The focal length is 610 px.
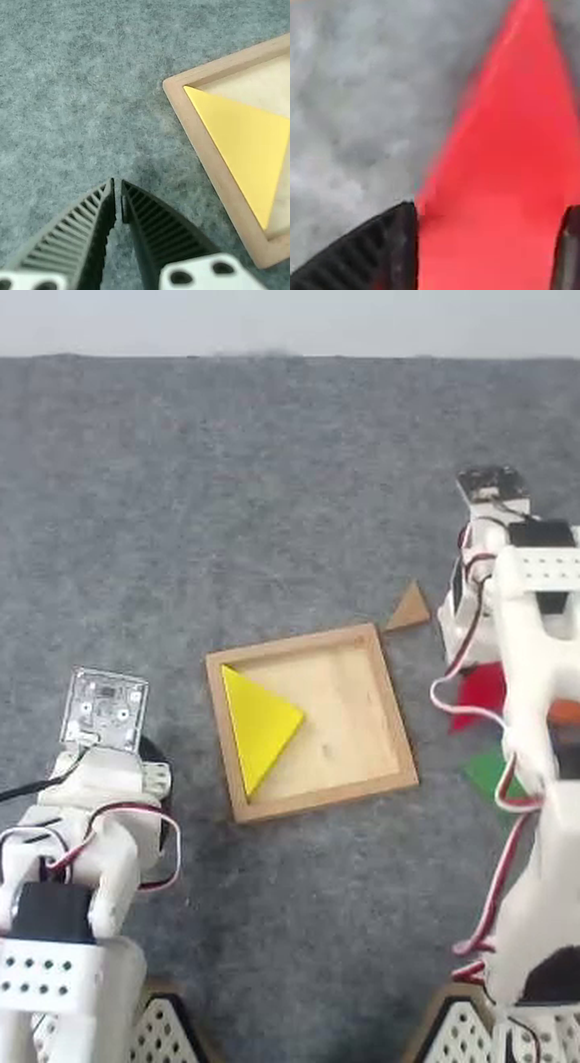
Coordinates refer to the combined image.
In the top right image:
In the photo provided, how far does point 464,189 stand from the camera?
0.13 m

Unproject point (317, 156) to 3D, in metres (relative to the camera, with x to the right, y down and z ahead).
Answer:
(-0.026, 0.003, 0.133)

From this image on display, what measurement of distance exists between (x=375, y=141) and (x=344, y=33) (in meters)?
0.02

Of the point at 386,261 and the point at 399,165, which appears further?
the point at 399,165

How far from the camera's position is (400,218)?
0.12 metres

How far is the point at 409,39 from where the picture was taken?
12.0 cm

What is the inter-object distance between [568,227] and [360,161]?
1.84 inches

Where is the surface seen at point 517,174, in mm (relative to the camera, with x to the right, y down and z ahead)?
(18, 6, 128)

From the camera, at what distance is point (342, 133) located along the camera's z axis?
13.0 cm

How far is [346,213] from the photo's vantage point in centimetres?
13.8

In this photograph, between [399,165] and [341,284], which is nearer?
[341,284]

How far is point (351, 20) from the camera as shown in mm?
120

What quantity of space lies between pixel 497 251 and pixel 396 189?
0.03 m

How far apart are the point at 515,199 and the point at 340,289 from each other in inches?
1.87

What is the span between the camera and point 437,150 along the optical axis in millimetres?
130

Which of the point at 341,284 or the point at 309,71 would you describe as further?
the point at 309,71

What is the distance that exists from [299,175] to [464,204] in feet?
0.12

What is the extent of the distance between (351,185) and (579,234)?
0.05 meters

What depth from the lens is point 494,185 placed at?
13.0cm

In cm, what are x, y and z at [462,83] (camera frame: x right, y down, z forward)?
(0.6, -1.3, 12.4)

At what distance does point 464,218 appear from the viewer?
5.25 inches
